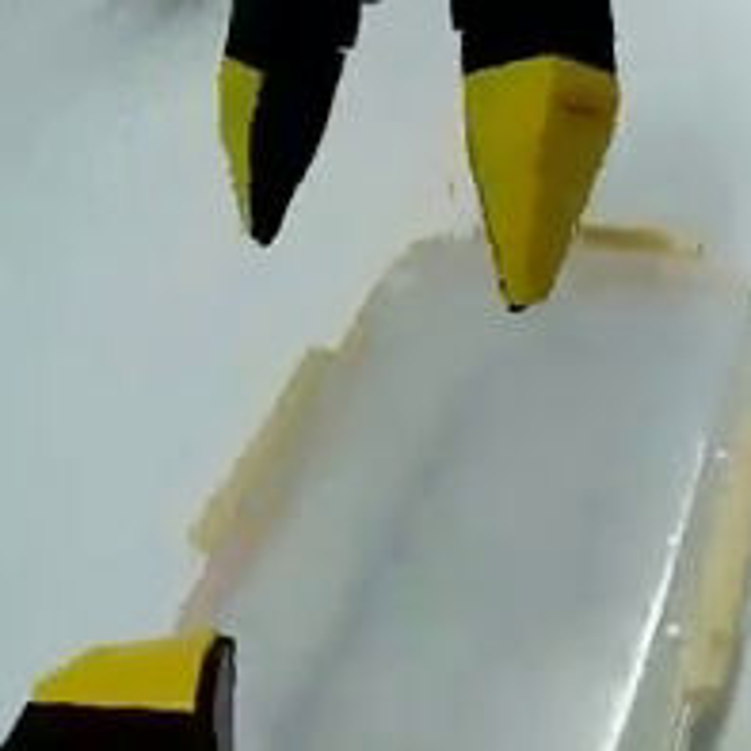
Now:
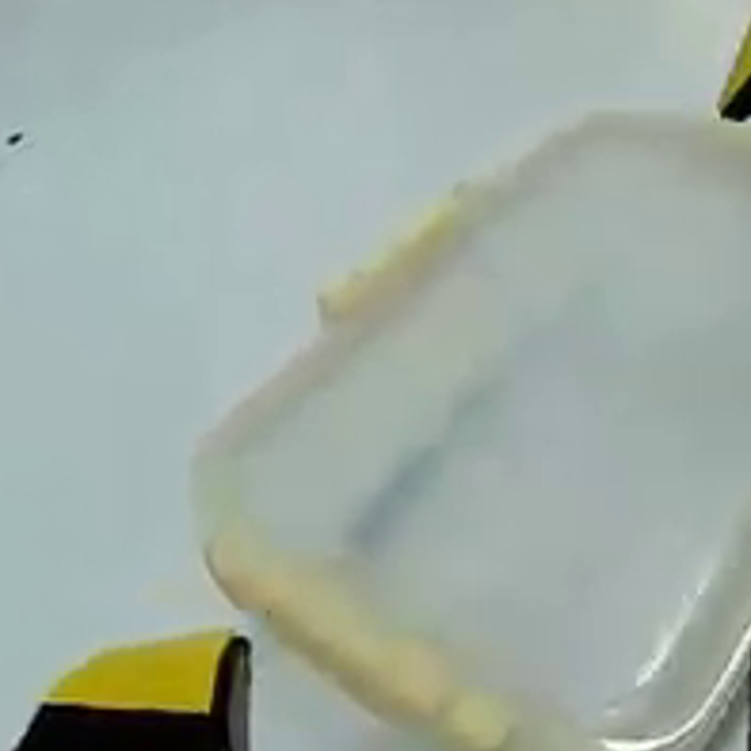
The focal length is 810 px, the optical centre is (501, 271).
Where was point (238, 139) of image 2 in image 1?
[96, 285]
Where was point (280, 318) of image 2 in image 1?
[174, 485]
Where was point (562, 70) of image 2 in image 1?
[399, 137]
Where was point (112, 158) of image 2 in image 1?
out of view
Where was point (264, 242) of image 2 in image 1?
[143, 402]
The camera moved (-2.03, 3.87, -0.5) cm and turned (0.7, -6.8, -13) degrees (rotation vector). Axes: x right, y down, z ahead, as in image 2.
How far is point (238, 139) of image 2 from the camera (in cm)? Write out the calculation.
Same point in image 1: (96, 285)
Lens distortion: too large to triangulate
Depth by eye ≈ 39.5 cm
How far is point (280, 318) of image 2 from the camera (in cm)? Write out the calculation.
Same point in image 1: (174, 485)
Lens distortion: too large to triangulate
Depth by eye ≈ 28.5 cm
